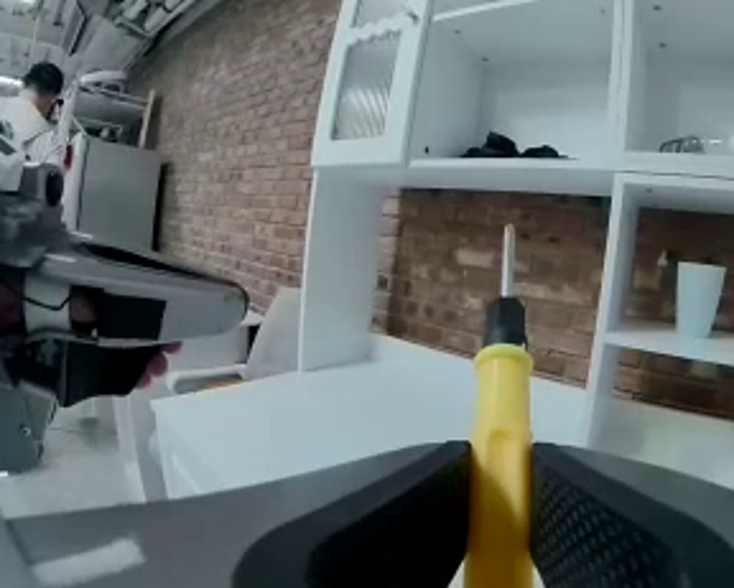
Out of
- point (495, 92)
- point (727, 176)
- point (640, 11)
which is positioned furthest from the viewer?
point (495, 92)

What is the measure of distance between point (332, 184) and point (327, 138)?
0.414 feet

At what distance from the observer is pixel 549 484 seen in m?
0.088

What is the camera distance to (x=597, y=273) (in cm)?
76.8

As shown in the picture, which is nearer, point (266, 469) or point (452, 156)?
point (266, 469)

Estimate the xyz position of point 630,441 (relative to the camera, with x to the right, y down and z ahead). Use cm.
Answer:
(49.8, 31.1, 61.6)

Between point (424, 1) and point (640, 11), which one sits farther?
point (424, 1)

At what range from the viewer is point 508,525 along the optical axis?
0.096 meters

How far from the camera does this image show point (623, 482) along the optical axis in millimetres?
72

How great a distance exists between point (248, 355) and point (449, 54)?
4.380ft

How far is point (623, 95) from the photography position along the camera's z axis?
443mm

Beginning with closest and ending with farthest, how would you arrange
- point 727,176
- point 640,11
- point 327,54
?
point 727,176, point 640,11, point 327,54

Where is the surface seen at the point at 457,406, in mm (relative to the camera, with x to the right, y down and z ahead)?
(198, 263, 866)

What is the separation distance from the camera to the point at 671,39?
48.4 centimetres

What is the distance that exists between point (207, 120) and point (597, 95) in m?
2.189

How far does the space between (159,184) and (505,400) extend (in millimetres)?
3189

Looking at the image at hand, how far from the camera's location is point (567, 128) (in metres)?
0.729

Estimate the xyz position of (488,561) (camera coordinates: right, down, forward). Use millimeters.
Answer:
(29, 77, 95)

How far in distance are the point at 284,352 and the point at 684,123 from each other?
1.431 m

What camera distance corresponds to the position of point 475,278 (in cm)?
100.6

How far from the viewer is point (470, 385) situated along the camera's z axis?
93.9cm

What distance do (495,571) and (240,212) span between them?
6.459 ft

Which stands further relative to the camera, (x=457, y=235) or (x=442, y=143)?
(x=457, y=235)
